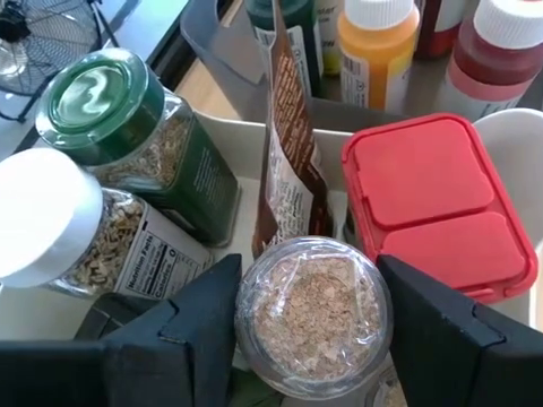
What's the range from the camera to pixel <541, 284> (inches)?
6.4 in
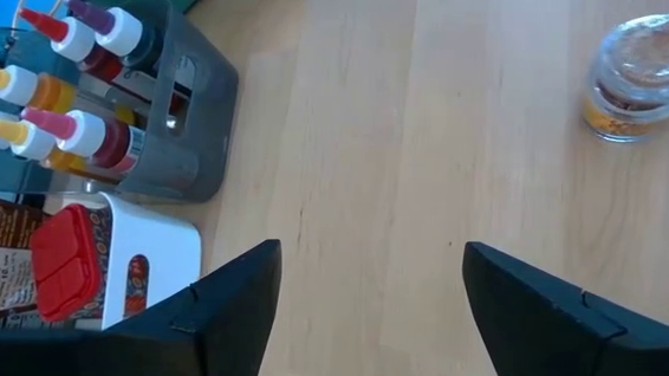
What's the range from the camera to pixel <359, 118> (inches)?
10.6 in
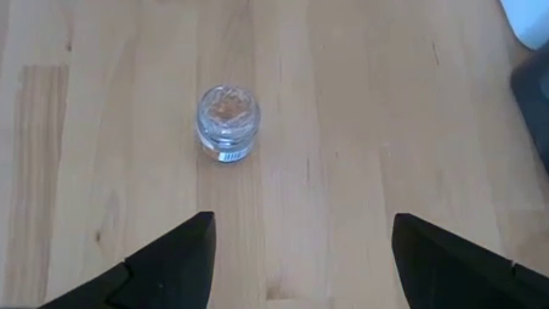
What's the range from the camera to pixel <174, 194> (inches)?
10.9 in
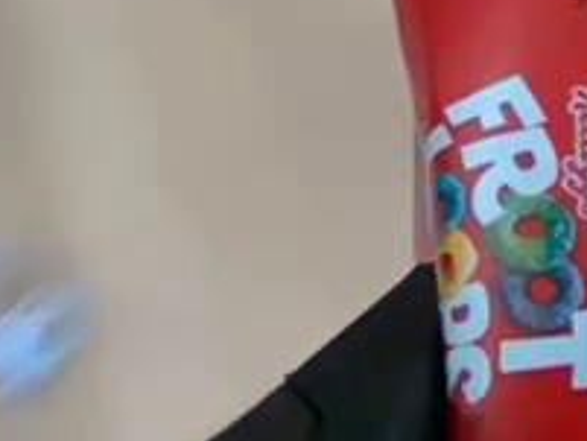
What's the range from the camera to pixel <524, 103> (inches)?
3.4 in
